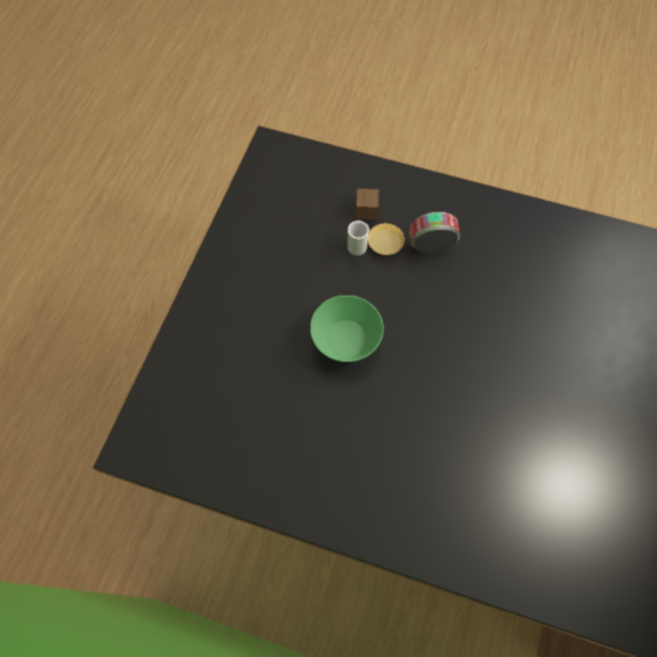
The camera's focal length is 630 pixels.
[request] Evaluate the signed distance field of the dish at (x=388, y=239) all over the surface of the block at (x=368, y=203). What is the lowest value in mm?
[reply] 21
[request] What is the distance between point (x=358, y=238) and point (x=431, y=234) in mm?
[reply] 125
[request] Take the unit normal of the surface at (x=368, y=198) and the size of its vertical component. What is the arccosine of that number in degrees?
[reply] 0
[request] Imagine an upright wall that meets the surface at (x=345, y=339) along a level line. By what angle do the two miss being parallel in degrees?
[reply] 90
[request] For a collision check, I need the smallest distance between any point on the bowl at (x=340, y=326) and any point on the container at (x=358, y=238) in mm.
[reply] 108
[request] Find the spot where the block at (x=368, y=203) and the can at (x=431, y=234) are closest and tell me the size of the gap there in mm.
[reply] 72
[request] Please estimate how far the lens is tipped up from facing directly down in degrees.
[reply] 25
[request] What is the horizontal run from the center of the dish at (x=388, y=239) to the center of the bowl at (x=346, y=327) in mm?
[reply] 207
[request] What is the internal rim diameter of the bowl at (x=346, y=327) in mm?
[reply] 116
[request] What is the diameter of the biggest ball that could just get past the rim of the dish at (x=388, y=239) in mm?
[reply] 63
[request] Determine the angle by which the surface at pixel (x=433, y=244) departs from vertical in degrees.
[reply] 0
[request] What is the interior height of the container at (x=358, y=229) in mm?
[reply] 54
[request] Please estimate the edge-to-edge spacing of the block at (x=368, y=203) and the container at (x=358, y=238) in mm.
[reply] 45
